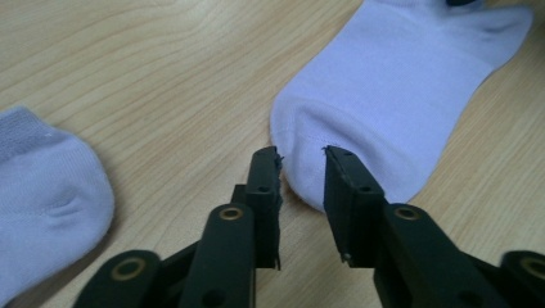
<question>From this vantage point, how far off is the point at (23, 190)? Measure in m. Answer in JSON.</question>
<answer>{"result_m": 0.107}</answer>
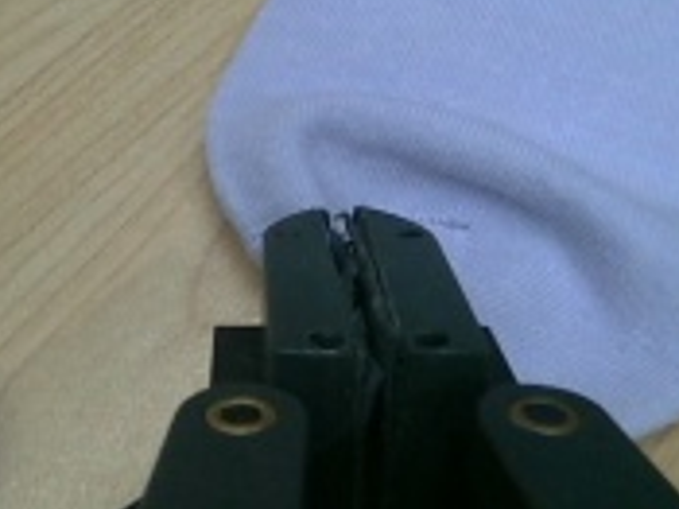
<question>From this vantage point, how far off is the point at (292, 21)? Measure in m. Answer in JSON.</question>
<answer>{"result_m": 0.131}</answer>
